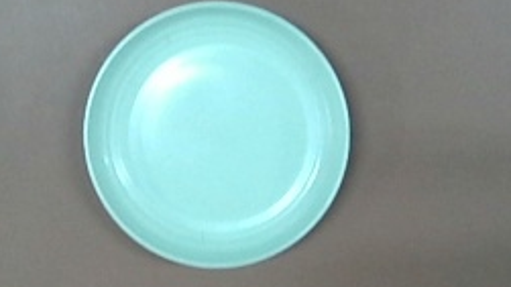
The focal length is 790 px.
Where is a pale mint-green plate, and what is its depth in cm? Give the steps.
Position in the image: (218, 106)
Edge pixels: (84, 135), (349, 135)
Apparent size = 349 - 84 = 265 px
True size ~ 19.9 cm
Distance from the camera = focal length * true size / apparent size = 790 * 19.9 / 265 = 59.3 cm
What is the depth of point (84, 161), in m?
0.619
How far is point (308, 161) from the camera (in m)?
0.606
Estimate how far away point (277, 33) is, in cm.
58.4
